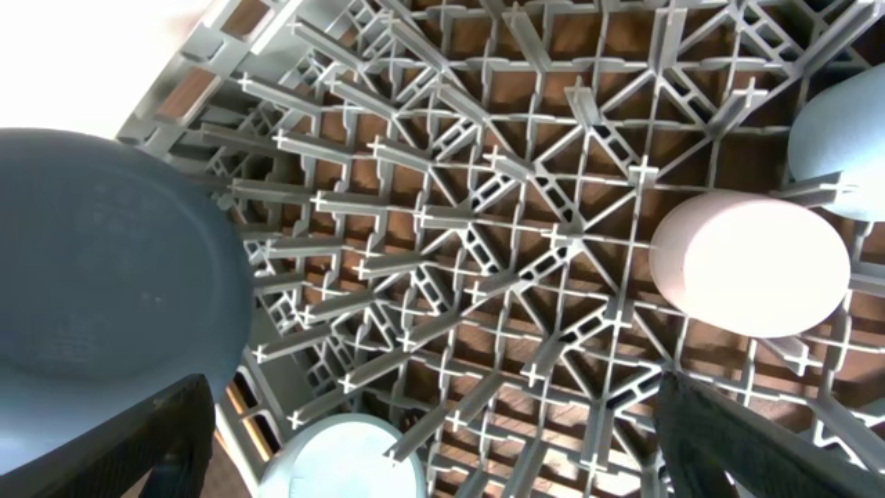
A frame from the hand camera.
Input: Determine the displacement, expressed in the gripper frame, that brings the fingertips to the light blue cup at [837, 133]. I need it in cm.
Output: 18.4 to the right, then 3.4 up, then 13.8 forward
